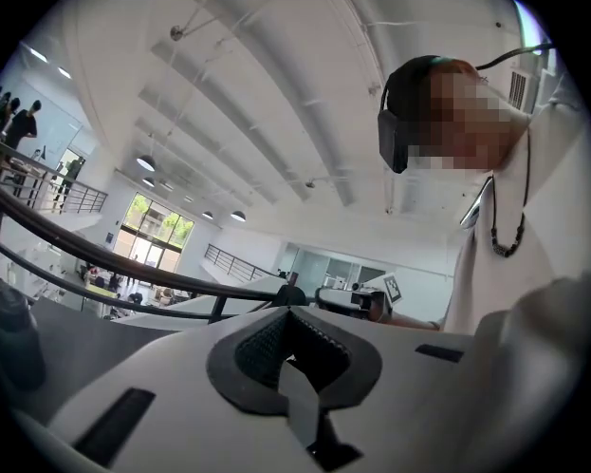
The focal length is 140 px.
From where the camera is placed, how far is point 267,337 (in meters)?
0.08

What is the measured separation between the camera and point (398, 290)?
11.09 inches

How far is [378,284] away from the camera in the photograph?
0.29 m

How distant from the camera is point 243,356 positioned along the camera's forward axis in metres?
0.06

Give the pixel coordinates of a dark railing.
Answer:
(102, 264)

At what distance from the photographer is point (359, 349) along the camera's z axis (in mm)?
55
